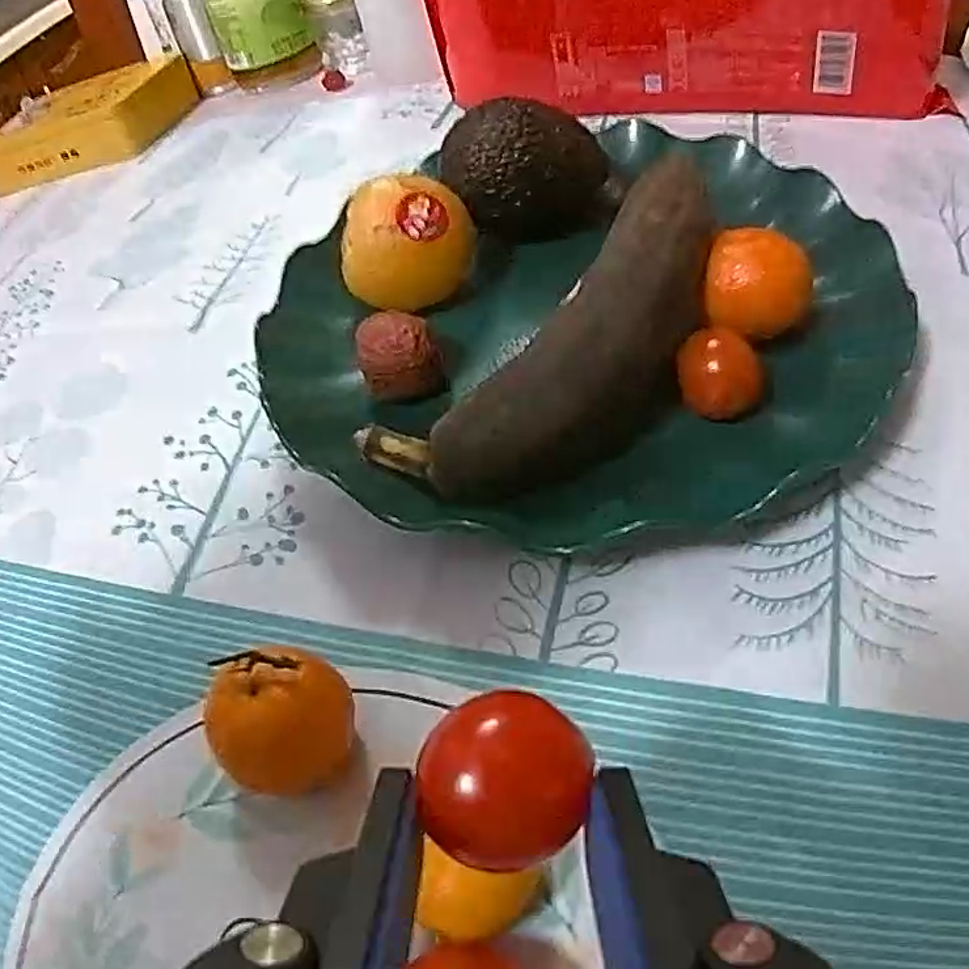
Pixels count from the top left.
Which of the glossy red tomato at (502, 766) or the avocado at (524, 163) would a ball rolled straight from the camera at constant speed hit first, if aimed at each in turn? the glossy red tomato
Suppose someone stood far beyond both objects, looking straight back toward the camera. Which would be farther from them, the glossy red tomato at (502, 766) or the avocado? the glossy red tomato
